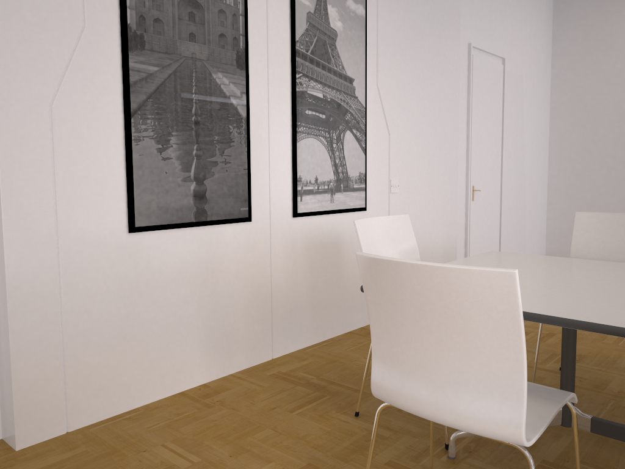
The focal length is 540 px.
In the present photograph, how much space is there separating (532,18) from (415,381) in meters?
6.42

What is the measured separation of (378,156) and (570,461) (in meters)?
2.50

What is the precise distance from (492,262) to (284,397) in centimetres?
125

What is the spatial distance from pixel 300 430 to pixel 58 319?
1.19 m

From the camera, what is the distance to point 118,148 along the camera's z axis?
2550 millimetres

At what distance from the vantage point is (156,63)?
8.72 feet

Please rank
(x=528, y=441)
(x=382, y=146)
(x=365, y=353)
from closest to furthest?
1. (x=528, y=441)
2. (x=365, y=353)
3. (x=382, y=146)

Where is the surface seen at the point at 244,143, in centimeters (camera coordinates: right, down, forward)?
(-39, -46, 310)

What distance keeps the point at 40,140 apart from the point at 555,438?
2.55 meters

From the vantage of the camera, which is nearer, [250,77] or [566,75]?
[250,77]

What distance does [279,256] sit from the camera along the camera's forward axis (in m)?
3.39

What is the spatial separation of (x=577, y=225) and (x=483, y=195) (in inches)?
112

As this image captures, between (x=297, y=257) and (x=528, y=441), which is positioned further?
(x=297, y=257)

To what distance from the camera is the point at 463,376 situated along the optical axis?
1.44m

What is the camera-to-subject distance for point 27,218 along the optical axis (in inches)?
89.2

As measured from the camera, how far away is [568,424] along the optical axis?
2.19 meters

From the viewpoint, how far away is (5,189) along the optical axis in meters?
2.20

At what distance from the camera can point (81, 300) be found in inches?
96.7

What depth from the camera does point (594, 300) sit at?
182 cm

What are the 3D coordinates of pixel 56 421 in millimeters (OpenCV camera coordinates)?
(-1137, 878, 2402)

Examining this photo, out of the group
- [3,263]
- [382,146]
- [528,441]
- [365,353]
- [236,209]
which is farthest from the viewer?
[382,146]

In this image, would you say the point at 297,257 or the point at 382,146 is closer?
the point at 297,257

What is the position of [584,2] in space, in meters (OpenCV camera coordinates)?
(3.48, -2.82, 6.93)
